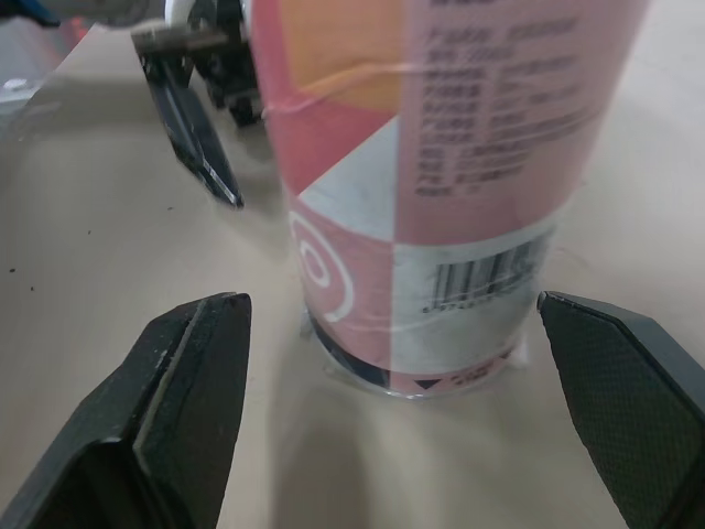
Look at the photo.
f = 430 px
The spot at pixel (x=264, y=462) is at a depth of 100 millimetres.
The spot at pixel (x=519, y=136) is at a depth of 62 millimetres.
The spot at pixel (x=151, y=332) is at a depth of 70 millimetres.
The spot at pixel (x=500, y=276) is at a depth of 83 millimetres.
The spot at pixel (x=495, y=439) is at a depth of 101 millimetres.
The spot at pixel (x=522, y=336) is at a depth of 120 millimetres.
